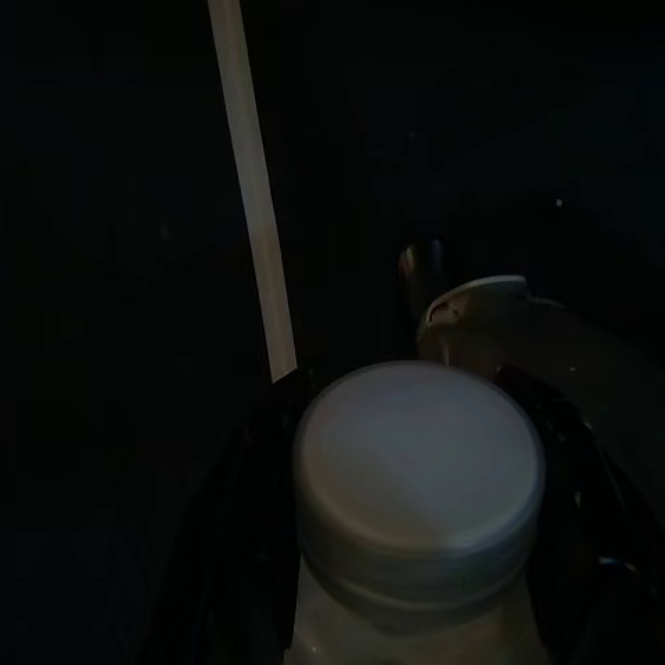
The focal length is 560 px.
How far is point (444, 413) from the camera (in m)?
0.081
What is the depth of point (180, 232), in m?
0.578
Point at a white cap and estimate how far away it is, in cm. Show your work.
Location: (417, 463)
Opposite edges: (295, 484), (542, 484)
Apparent size = 542 − 295 = 247 px
True size ≈ 3.2 cm
Depth = focal length × true size ÷ apparent size = 560 × 3.2 ÷ 247 = 7.3 cm
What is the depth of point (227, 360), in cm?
60.4
